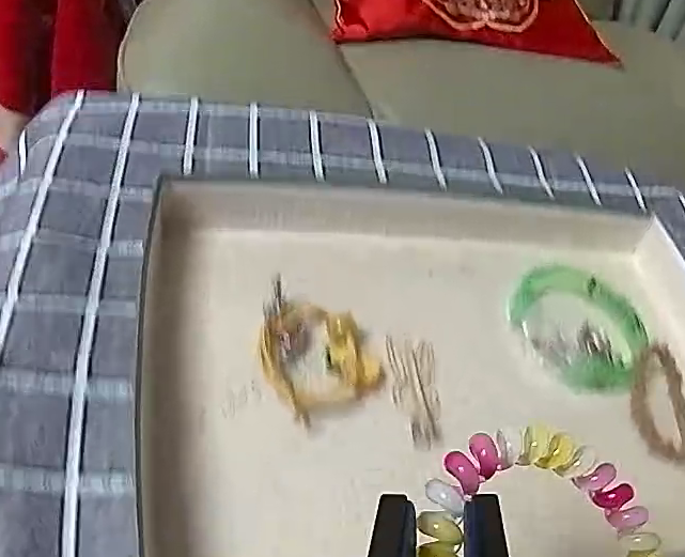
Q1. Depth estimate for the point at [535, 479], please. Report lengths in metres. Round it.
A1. 0.26 metres

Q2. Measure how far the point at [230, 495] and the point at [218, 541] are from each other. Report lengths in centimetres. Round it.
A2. 2 centimetres

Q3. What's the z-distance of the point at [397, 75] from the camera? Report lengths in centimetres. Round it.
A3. 74 centimetres

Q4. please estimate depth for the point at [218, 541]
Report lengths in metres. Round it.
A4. 0.22 metres

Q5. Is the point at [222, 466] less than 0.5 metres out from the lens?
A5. yes

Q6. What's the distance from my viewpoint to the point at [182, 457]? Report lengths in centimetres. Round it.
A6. 24 centimetres

